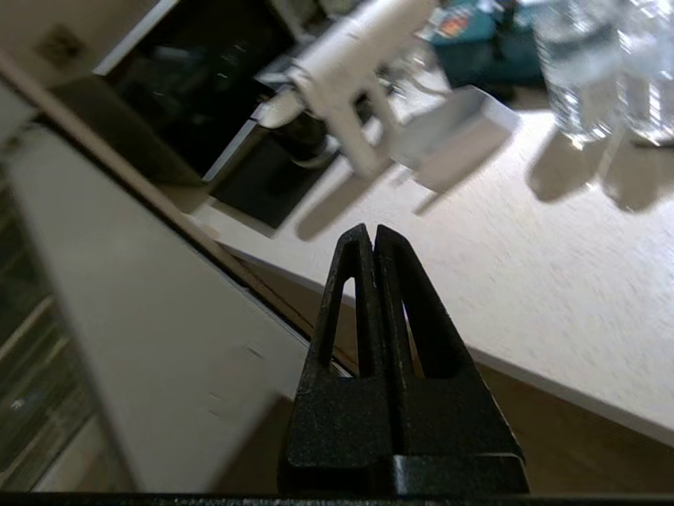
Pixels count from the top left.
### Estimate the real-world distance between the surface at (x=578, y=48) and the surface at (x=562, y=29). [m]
About 0.027 m.

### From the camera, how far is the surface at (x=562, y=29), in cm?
Roughly 46.6 cm.

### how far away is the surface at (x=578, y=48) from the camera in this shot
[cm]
It's roughly 47.1 cm from the lens.

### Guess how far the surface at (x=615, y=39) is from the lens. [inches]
Depth: 18.3 in.

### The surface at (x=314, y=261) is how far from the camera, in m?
Roughly 0.657 m from the viewpoint.

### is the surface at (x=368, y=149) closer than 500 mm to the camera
No

